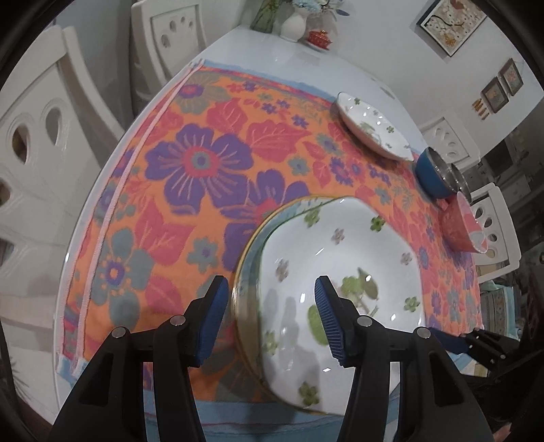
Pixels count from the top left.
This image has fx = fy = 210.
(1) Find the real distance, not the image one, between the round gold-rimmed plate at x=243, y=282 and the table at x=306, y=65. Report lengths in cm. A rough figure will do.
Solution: 61
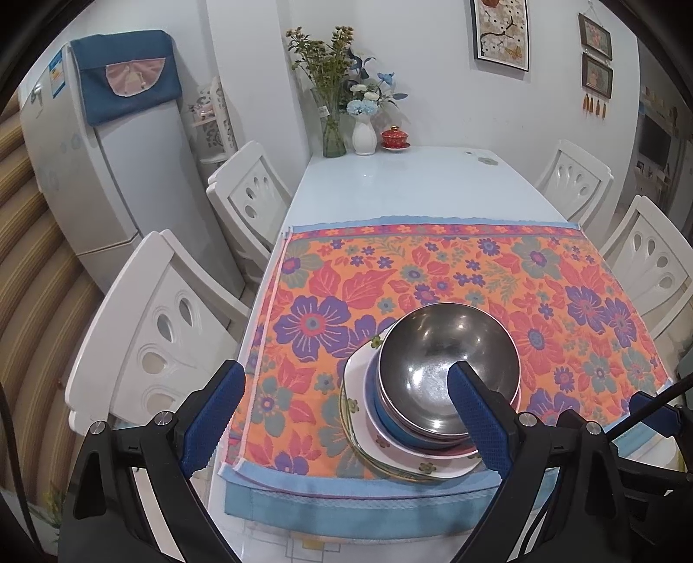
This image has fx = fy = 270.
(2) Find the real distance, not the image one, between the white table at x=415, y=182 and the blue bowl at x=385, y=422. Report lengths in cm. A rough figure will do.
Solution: 68
